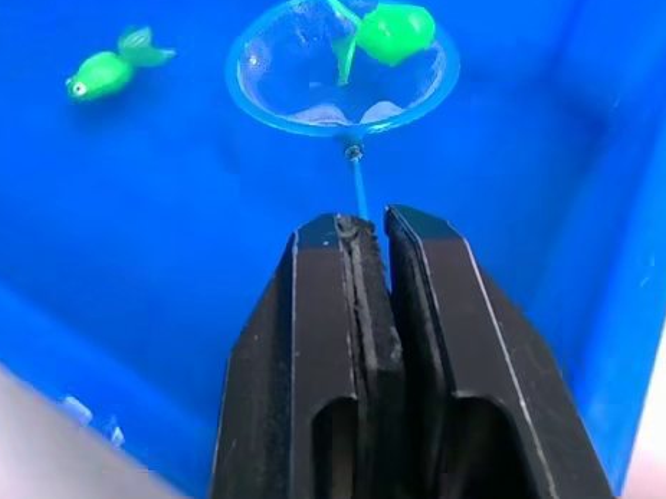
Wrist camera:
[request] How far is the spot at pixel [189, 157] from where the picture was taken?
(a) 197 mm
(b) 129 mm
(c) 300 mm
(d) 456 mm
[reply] a
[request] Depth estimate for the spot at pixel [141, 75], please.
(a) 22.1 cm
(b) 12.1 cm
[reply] a
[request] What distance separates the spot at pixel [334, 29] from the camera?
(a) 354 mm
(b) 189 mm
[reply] b
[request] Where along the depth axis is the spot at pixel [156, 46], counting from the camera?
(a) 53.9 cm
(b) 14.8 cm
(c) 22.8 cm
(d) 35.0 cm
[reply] c
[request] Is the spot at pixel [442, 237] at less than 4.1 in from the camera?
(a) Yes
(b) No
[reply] a
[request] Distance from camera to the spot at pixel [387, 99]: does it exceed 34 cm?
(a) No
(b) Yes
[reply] a
